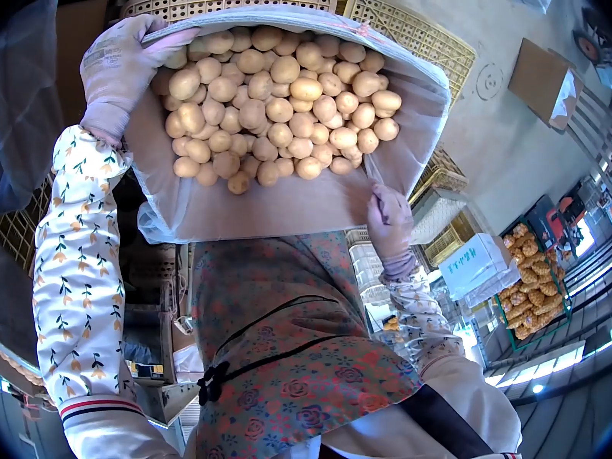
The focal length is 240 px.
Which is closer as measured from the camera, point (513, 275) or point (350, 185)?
point (350, 185)

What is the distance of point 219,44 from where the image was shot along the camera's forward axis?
0.737ft

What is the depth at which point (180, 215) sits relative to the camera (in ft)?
1.166

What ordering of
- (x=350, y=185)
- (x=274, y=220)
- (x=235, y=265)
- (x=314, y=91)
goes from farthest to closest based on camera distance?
(x=350, y=185)
(x=235, y=265)
(x=274, y=220)
(x=314, y=91)

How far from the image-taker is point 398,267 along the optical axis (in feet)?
1.230

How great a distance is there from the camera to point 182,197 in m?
0.379

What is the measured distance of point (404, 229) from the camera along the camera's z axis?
1.163 ft

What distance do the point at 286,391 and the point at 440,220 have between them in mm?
1336

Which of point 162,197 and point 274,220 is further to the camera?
point 274,220

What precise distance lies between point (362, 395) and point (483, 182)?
2.554 meters

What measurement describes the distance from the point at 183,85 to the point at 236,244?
31.7cm

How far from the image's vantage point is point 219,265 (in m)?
0.462

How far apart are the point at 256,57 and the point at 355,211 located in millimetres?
332

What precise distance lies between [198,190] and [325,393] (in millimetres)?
391

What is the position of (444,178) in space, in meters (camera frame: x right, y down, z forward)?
(0.734, -0.270, 1.077)

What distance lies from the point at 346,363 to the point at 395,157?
378 mm

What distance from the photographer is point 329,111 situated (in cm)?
37.2

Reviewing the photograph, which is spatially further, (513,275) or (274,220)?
(513,275)

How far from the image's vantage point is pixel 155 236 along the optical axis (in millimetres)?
357

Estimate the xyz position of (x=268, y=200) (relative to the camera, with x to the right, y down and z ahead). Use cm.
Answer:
(-7.1, -5.5, 44.6)

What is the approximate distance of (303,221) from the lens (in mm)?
423

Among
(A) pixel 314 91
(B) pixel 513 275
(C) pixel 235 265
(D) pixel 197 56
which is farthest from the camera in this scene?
(B) pixel 513 275

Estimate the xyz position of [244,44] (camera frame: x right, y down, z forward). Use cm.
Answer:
(-9.2, -27.7, 26.5)
